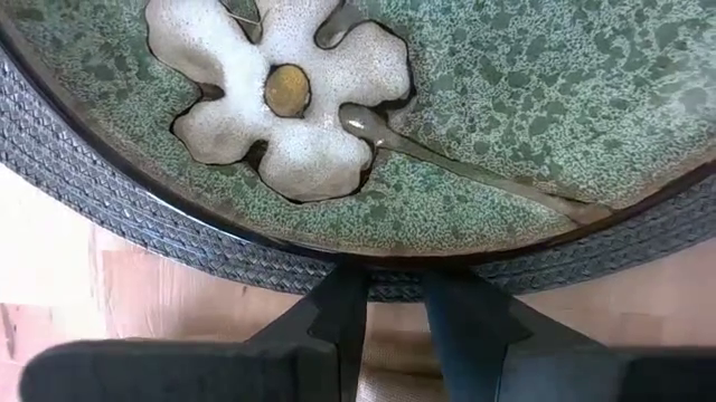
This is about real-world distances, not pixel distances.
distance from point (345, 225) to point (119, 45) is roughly 7.6 cm
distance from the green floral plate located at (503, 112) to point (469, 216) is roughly 2.9 cm
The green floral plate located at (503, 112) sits 9.4 cm from the camera.
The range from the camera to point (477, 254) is 9.7 cm.
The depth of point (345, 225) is 9.9 cm.
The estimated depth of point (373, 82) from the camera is 9.4 cm.
